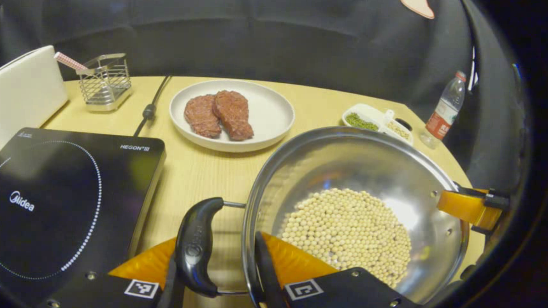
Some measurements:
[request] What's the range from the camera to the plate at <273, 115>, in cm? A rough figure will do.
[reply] 37 centimeters.
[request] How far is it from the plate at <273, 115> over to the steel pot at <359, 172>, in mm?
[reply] 195 millimeters.
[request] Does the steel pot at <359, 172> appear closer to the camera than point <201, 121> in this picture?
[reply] Yes.
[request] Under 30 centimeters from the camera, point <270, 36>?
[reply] No.
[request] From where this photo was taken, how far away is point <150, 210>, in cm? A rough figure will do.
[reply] 19 centimeters.
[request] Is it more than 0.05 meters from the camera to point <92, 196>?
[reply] Yes.
